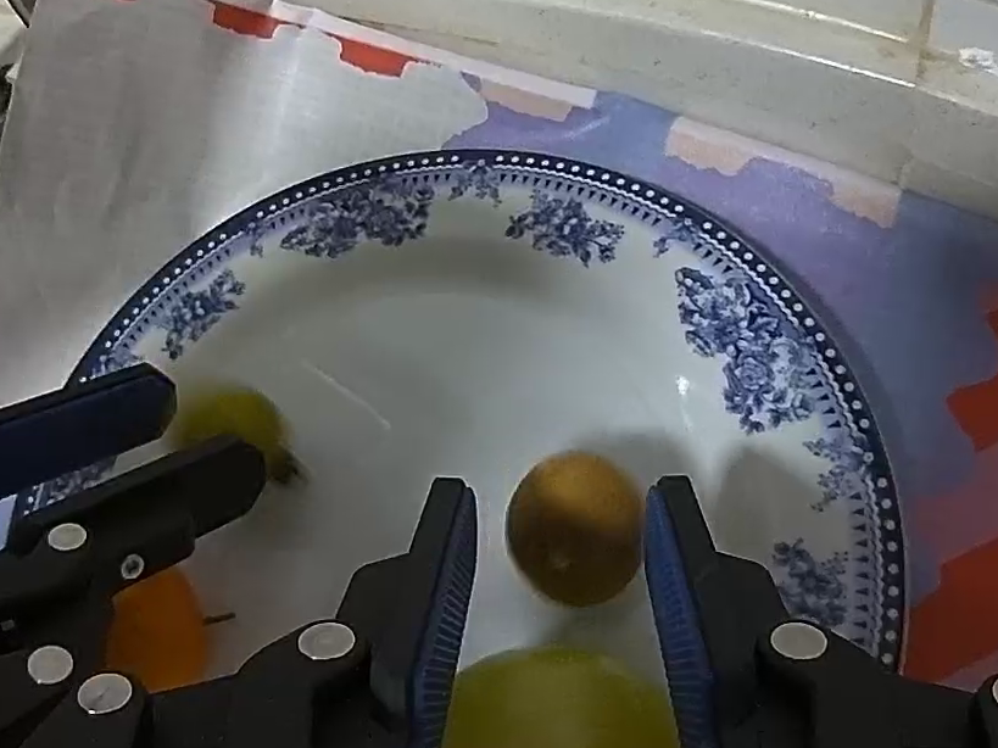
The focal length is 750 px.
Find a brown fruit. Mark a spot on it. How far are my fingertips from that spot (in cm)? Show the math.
Where the fingertips would meet: at (565, 504), depth ≈ 12.9 cm
Brown fruit: at (572, 512), depth ≈ 12.7 cm
Ahead = object depth − fingertip depth = 12.7 − 12.9 = -0.2 cm
Right of the fingertips ≈ 0.1 cm
Down from the fingertips ≈ 0.1 cm
Distance = √(ahead² + right² + down²) = √((-0.2)² + 0.1² + 0.1²) = 0.2 cm
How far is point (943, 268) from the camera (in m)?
0.162
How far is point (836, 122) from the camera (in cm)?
17.0
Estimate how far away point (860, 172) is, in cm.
17.4
